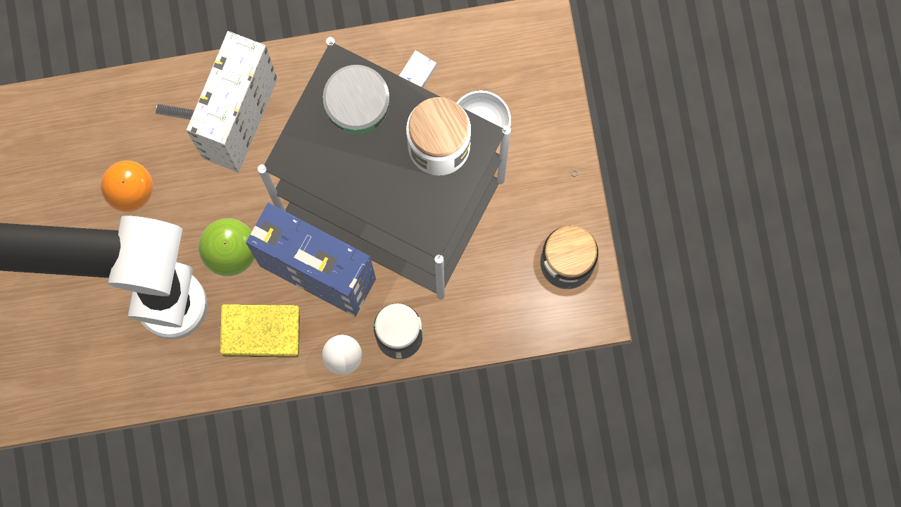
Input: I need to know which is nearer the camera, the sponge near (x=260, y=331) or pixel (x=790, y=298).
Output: the sponge near (x=260, y=331)
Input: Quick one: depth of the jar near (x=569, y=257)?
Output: 10.0 feet
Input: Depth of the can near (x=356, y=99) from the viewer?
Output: 9.2 feet
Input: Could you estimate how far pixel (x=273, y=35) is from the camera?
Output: 12.8 feet
